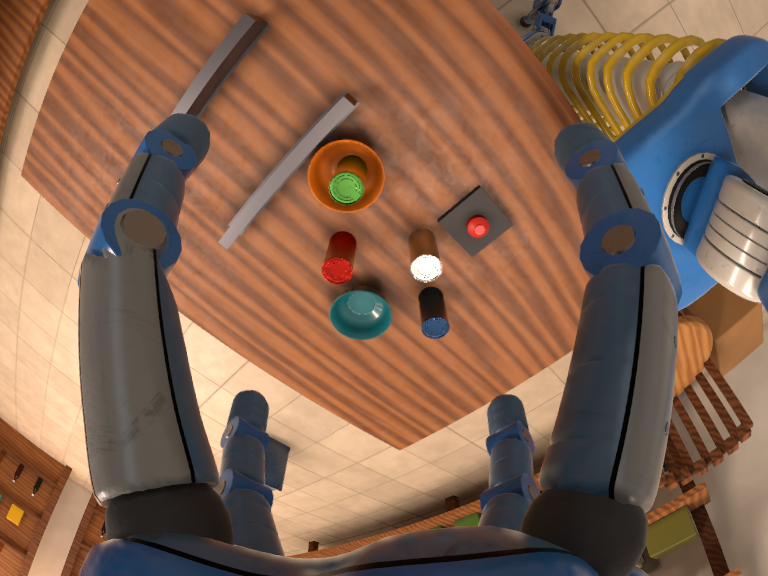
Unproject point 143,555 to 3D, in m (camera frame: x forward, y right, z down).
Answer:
(0.028, -0.025, 0.028)

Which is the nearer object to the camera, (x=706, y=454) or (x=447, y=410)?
(x=447, y=410)

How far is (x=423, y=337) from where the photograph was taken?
927 millimetres

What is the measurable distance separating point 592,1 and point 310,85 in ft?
4.245

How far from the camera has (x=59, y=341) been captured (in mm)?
2108

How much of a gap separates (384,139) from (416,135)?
0.059 metres

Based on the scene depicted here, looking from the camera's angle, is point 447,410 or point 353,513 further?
point 353,513

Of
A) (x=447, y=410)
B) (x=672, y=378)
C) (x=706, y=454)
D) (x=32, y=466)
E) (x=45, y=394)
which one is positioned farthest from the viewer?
(x=32, y=466)

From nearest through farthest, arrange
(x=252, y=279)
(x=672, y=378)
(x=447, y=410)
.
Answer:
(x=672, y=378)
(x=252, y=279)
(x=447, y=410)

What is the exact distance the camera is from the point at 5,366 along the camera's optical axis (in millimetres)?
2372

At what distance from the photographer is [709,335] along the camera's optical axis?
4.373 feet

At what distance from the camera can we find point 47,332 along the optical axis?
81.26 inches

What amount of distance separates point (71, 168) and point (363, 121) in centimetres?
70.4

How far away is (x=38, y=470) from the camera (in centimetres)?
312.5

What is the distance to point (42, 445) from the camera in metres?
3.241

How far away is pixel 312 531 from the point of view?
3.708m

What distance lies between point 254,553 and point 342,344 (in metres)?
0.916

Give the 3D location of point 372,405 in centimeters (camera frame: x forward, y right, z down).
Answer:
(107.9, -3.4, 34.2)

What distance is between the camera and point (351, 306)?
867 mm

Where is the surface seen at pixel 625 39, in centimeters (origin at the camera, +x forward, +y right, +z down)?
(55.9, 49.7, -51.1)

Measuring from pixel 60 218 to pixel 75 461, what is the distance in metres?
3.703

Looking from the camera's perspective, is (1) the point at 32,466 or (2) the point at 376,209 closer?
(2) the point at 376,209

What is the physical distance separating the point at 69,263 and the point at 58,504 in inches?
175.29
